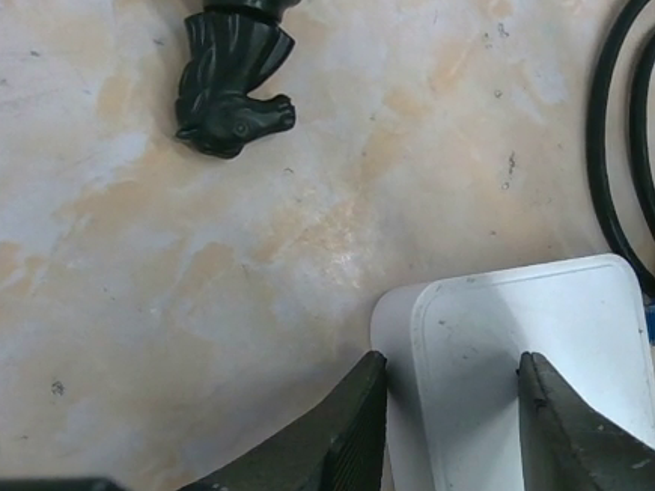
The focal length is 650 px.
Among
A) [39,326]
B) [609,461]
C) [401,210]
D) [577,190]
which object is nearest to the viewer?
[609,461]

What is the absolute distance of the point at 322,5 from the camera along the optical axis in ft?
0.539

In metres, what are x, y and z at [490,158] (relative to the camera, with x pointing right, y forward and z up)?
(0.045, 0.176, 0.024)

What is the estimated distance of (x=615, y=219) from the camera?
0.604 ft

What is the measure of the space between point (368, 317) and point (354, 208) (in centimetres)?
2.6

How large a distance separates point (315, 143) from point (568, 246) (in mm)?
79

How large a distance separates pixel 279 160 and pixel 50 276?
52mm

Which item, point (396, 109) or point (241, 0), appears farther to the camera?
point (396, 109)

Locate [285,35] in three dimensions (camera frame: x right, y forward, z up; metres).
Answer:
(-0.008, 0.145, 0.044)

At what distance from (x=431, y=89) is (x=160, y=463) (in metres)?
0.110

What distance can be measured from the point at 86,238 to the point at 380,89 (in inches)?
3.00

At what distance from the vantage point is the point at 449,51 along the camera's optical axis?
0.575 ft

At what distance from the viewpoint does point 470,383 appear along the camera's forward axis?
0.139 meters

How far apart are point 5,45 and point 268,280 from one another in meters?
0.067

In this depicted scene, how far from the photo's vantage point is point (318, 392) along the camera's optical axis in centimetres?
15.0

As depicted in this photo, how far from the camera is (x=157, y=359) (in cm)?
14.0

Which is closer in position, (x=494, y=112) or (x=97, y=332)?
(x=97, y=332)

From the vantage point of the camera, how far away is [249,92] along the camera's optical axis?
14.5cm

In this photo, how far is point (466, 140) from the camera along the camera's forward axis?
0.173 meters

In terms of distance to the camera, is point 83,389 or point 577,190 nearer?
point 83,389

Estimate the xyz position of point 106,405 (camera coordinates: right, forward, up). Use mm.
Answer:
(-43, 136, -32)

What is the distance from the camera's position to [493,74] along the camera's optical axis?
0.180m

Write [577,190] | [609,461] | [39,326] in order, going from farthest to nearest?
[577,190], [39,326], [609,461]
